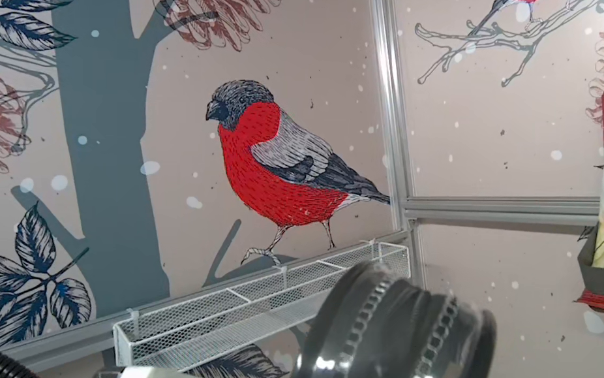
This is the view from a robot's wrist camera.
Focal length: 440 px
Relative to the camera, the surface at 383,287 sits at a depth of 0.12m.
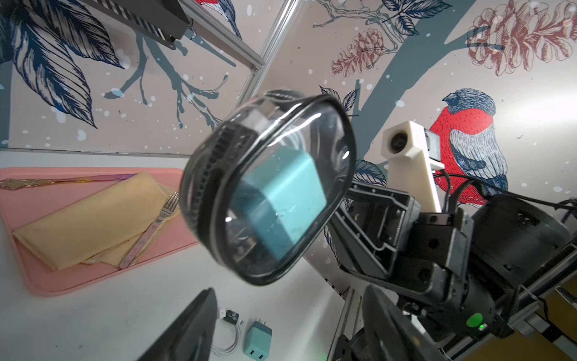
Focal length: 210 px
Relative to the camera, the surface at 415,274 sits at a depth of 0.13m.
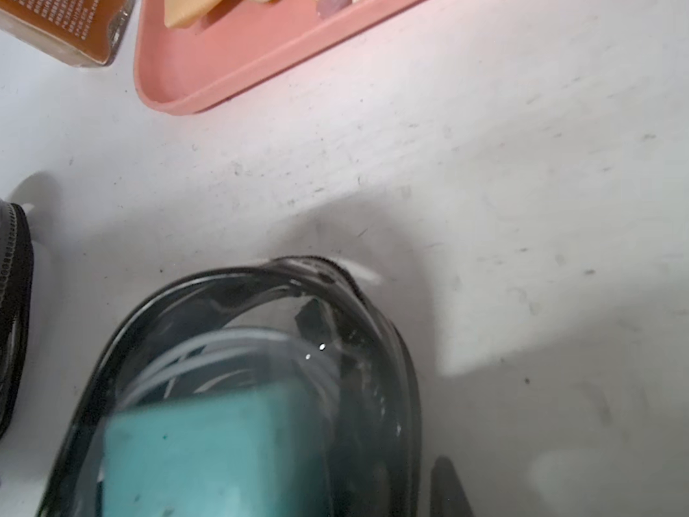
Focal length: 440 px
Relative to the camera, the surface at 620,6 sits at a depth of 0.10m.
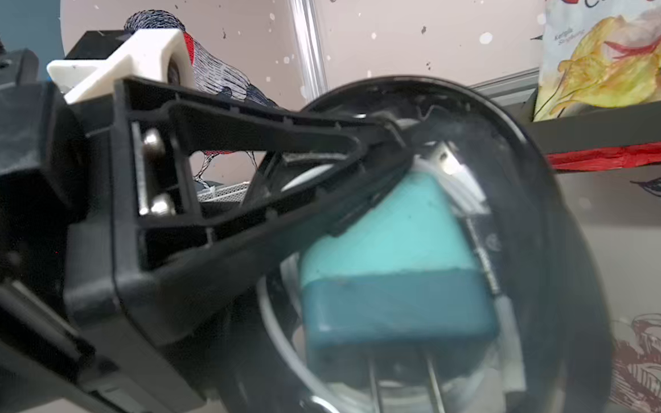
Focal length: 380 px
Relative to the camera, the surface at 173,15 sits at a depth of 0.62m.
